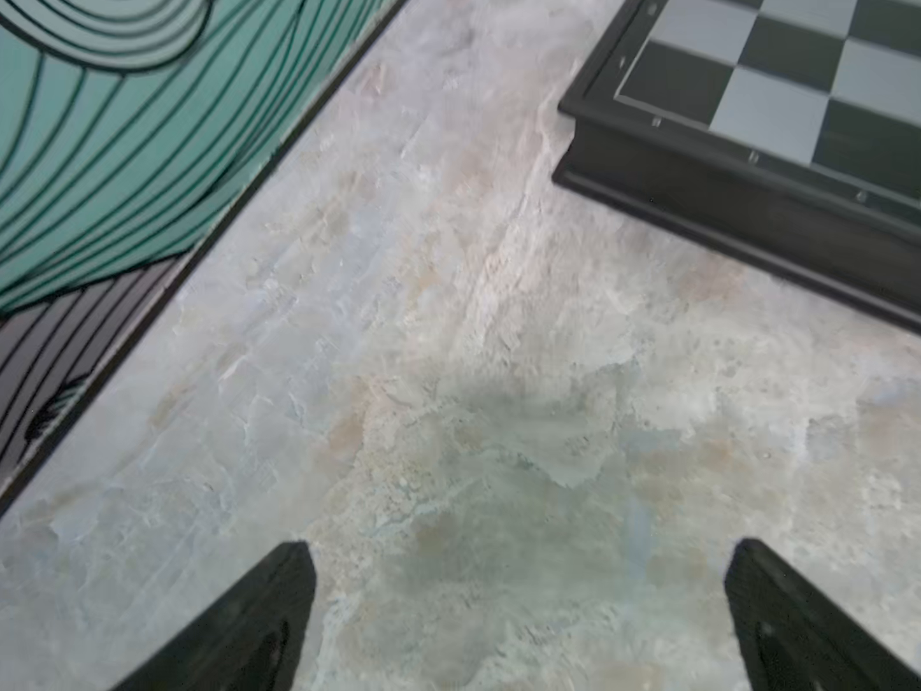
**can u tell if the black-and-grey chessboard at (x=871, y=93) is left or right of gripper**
Right, that's it.

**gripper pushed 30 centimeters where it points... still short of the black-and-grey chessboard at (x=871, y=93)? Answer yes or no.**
No

